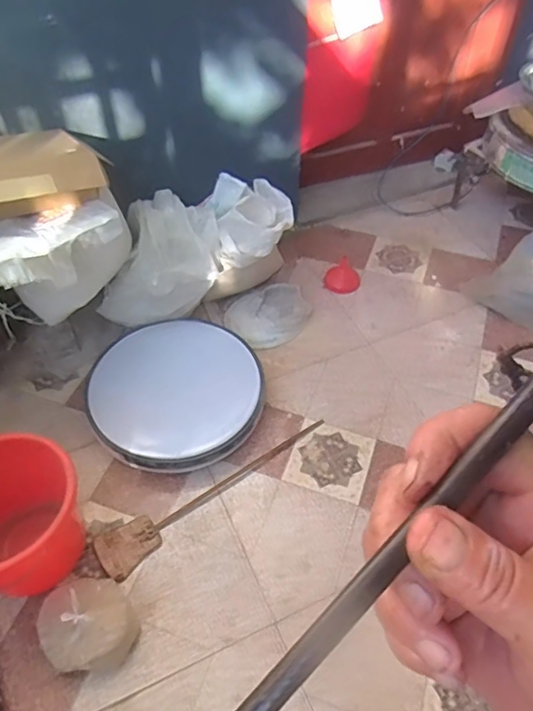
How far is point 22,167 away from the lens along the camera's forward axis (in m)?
1.306

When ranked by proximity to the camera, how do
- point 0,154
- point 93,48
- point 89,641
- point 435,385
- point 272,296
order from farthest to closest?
point 272,296
point 435,385
point 93,48
point 0,154
point 89,641

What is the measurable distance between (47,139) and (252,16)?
2.217ft

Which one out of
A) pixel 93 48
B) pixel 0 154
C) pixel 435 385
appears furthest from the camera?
pixel 435 385

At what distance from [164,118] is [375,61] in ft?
2.910

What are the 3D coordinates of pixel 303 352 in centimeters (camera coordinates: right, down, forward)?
(11.6, -0.9, 172.9)

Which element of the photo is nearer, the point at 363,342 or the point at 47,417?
the point at 47,417

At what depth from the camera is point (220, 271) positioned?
1.686 metres

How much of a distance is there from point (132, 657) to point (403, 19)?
2160mm

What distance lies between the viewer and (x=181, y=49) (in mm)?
1552

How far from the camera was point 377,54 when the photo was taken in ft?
6.623

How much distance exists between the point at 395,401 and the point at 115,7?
4.220 feet

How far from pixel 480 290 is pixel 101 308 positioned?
1209 mm

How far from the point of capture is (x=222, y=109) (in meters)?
1.707

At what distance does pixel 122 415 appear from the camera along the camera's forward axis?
1478mm

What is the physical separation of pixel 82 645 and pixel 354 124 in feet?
6.490

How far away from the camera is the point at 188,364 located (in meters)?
1.611

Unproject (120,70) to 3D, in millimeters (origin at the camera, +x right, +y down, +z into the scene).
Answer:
(-399, -779, 1523)

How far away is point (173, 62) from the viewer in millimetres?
1566

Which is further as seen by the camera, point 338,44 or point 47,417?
point 338,44

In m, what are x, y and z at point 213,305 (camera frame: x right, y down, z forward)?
(-0.179, -0.168, 1.880)

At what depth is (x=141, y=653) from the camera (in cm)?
117.4
